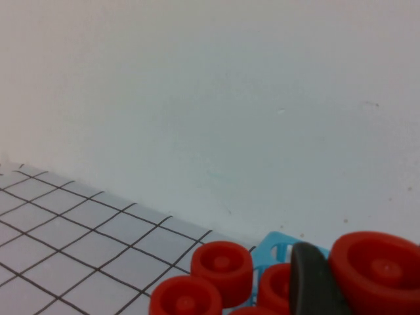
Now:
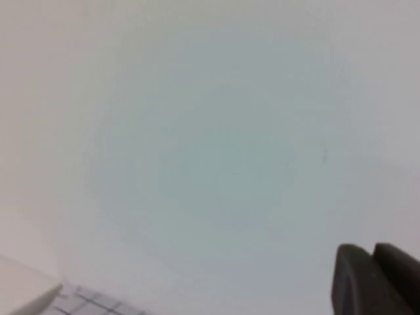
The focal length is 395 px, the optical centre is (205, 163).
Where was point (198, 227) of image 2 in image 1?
[187, 61]
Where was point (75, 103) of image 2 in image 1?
out of view
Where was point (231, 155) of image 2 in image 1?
out of view
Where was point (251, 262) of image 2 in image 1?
[261, 111]
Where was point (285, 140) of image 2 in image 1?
out of view
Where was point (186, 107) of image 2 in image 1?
out of view
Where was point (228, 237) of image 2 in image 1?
[230, 74]
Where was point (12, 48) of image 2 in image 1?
out of view
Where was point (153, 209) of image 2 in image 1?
[122, 39]
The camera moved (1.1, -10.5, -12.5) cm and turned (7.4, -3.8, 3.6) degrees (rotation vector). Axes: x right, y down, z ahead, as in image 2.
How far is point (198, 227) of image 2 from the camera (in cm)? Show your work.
Match in image 1: (187, 61)
Lens distortion: small
Without the rotation = (187, 61) rotated by (-7.4, 3.8, -3.6) degrees = (209, 114)
Disparity in y = 114 − 227 = -113 px
Pixels from centre = 114 − 163 = -49 px
Depth = (focal length × move down − pixels from centre × move ahead) / disparity = (395 × (-10.5) − (-49) × (-12.5)) / (-113) = (-4147.5 − 612.5) / (-113) = -4760 / (-113) = 42.1 cm
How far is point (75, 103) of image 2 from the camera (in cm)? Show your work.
Match in image 1: out of view, so can't triangulate
Depth ≈ 46.8 cm
